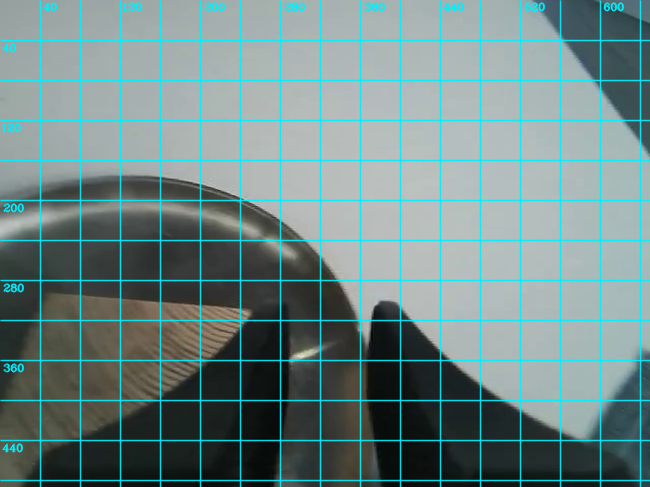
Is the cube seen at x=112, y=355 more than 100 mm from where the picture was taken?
Yes.
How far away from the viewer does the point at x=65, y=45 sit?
367 mm.
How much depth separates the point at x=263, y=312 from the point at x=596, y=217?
326 mm.
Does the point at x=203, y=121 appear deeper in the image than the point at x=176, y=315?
Yes.
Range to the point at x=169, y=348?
198 mm.
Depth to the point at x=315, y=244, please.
339 mm.
